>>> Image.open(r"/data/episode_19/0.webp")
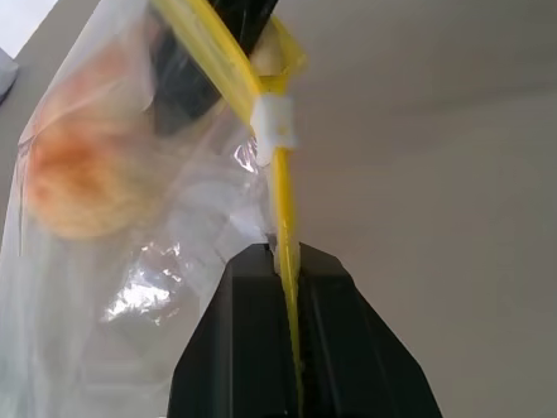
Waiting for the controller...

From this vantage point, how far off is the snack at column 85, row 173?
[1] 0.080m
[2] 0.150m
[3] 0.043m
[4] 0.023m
2
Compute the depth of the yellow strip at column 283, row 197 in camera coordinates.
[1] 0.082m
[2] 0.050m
1
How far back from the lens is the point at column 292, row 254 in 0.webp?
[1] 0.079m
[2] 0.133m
1
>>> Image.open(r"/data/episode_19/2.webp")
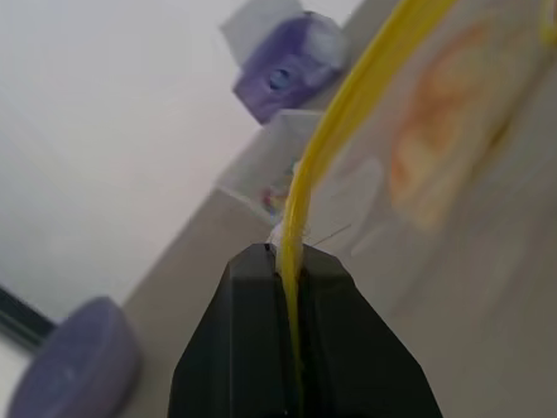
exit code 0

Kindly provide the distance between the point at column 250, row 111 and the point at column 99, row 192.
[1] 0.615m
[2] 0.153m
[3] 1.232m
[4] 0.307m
4
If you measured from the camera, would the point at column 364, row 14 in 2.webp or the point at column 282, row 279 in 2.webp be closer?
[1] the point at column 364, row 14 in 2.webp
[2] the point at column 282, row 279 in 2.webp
2
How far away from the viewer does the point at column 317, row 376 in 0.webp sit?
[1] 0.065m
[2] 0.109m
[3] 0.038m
1
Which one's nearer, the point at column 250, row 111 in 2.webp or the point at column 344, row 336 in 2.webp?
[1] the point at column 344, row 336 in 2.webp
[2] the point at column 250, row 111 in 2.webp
1
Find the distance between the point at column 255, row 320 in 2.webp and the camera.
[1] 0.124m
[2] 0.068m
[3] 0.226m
2
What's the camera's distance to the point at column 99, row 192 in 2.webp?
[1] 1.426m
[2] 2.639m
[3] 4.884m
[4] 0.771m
4
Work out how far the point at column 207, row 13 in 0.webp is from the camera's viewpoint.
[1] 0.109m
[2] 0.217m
1
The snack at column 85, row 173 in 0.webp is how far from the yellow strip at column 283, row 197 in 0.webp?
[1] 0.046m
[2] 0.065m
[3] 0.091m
3
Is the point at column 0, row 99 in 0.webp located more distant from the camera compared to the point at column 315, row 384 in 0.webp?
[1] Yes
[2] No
1
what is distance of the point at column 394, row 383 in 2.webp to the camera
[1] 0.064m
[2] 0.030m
1
